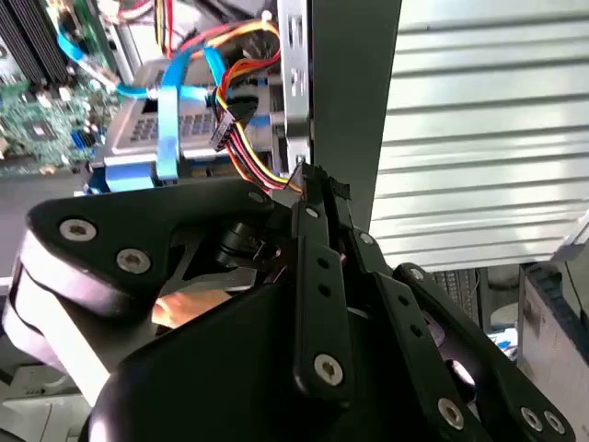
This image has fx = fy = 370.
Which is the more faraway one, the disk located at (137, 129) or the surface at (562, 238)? the surface at (562, 238)
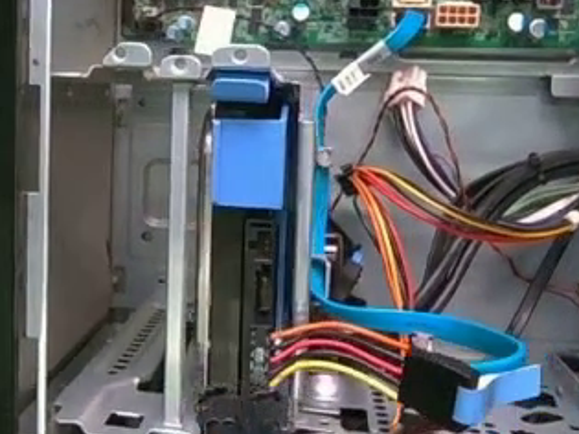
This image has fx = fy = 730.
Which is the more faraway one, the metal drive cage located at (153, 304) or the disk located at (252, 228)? the metal drive cage
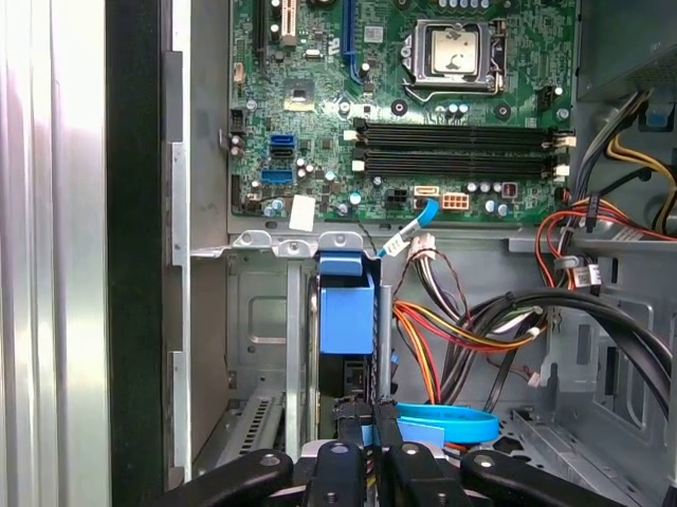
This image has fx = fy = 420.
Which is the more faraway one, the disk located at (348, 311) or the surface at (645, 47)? the surface at (645, 47)
